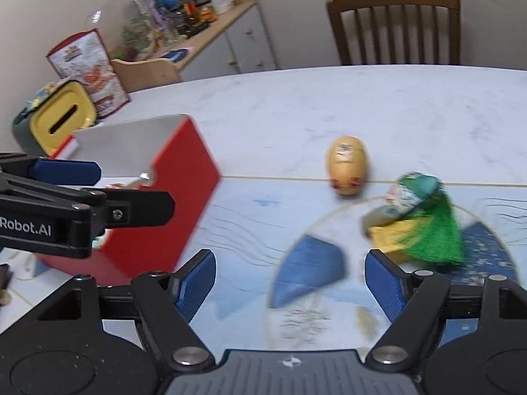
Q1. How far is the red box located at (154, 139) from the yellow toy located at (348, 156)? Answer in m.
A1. 0.273 m

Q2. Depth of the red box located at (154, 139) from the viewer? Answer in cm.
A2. 45.6 cm

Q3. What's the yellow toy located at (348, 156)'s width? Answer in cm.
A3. 4.6 cm

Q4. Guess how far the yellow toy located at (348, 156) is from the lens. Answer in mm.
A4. 372 mm

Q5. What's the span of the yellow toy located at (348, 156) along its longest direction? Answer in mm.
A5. 69 mm

